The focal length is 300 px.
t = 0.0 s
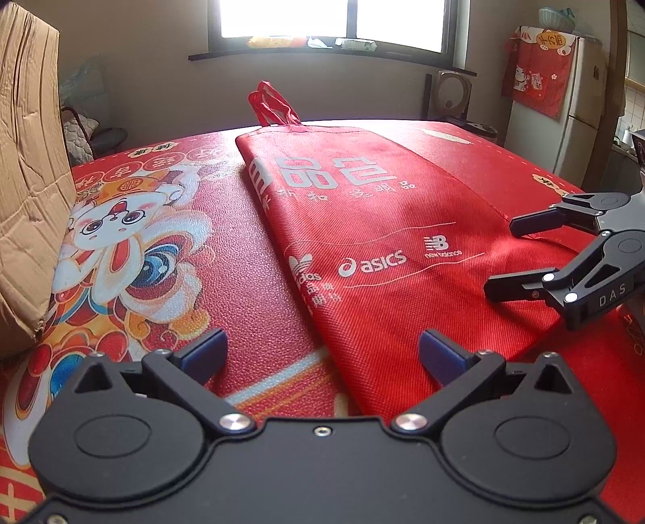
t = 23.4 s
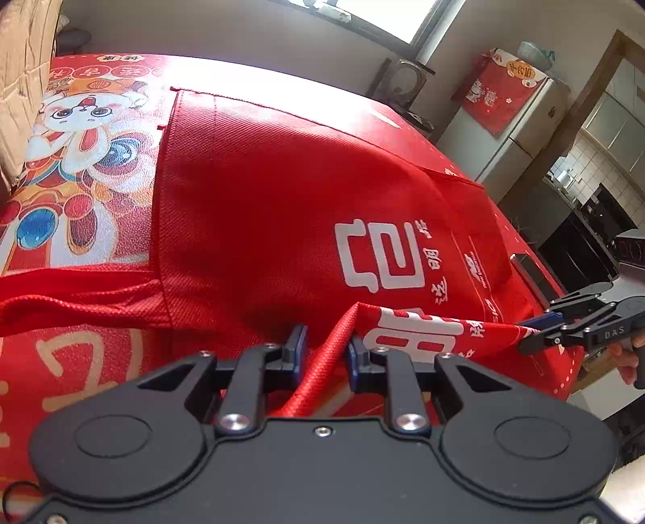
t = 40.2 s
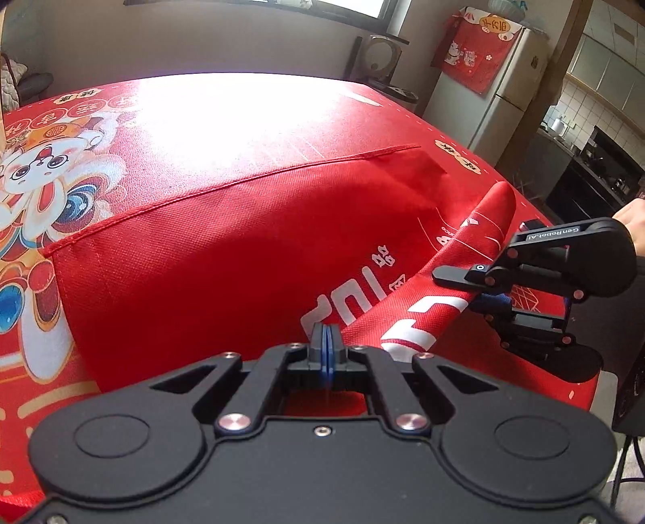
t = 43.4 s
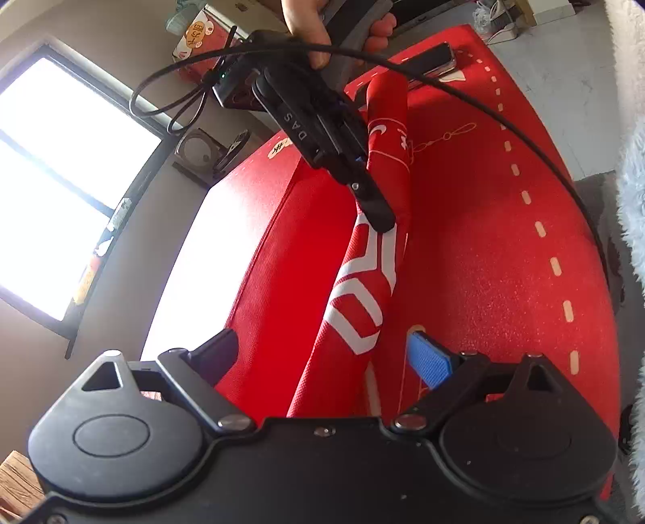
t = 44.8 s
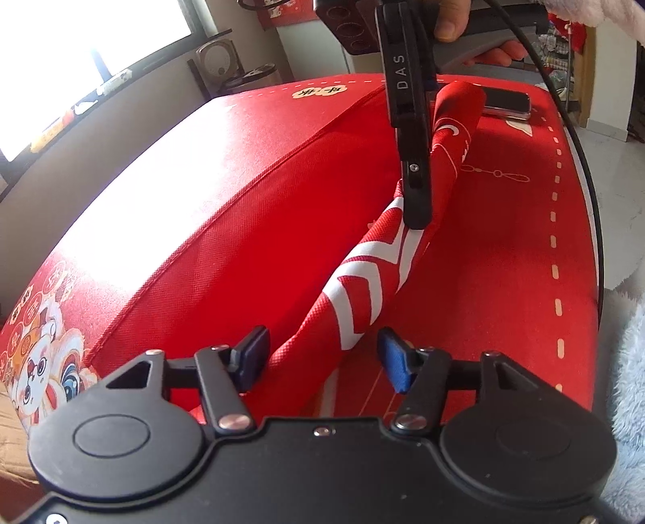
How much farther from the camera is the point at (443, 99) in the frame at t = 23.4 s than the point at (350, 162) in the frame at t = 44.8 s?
1473 mm

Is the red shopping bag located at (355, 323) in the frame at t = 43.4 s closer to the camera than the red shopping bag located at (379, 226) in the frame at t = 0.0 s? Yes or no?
yes

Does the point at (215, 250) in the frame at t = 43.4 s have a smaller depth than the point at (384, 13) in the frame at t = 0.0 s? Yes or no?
yes

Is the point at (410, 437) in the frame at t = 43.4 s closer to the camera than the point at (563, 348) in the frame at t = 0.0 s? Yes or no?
yes

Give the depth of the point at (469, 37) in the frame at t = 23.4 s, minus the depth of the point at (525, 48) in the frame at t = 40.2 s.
264 mm

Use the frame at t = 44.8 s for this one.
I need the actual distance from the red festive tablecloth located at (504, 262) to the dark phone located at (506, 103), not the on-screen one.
261 mm

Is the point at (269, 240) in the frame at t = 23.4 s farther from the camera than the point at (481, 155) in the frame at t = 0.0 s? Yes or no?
no

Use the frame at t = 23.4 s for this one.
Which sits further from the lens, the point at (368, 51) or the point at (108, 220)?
the point at (368, 51)

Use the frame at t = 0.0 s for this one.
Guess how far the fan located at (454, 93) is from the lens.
1353 mm

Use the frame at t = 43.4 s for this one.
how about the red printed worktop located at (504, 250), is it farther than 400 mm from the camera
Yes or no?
no

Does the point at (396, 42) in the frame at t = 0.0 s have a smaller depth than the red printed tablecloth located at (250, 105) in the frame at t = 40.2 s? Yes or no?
no

